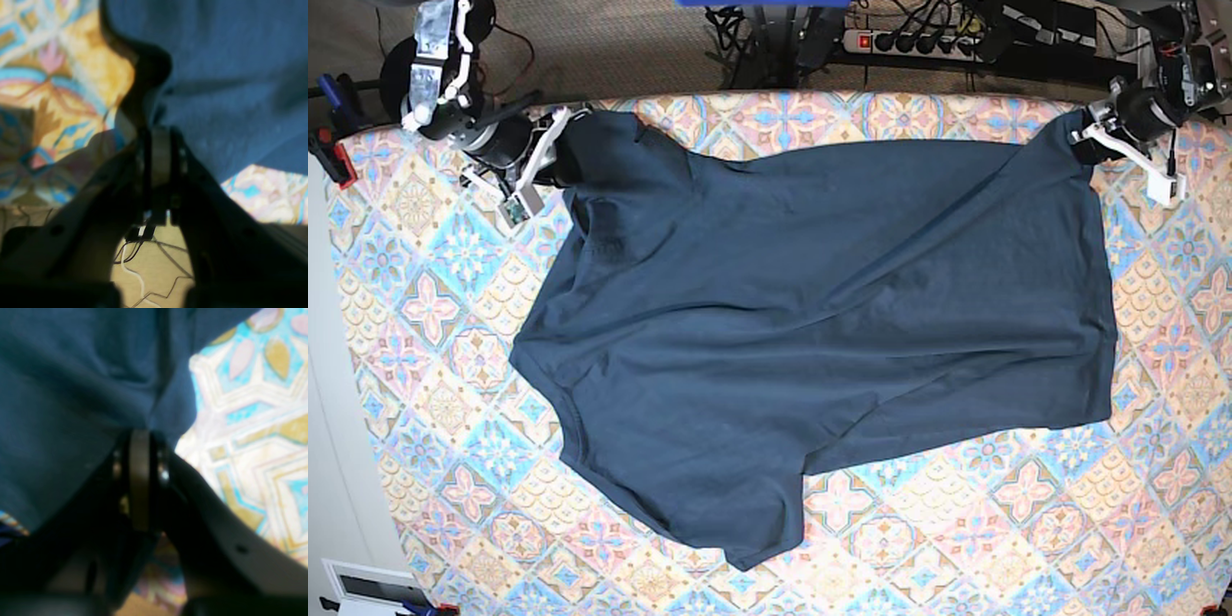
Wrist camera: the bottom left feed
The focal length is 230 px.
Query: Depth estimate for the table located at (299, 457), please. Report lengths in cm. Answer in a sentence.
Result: From the viewpoint of this photo, the table located at (299, 457) is 11.2 centimetres away.
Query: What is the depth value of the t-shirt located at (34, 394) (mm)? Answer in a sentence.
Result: Along the camera's viewing axis, the t-shirt located at (34, 394) is 116 millimetres out.
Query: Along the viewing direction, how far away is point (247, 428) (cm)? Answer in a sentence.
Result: In this image, the depth of point (247, 428) is roughly 11.4 centimetres.
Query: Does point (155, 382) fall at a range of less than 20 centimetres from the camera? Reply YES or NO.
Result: YES
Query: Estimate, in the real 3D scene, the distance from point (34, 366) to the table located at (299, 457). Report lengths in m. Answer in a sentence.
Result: The distance from point (34, 366) to the table located at (299, 457) is 0.134 metres.
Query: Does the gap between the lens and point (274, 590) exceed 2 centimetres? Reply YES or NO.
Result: YES
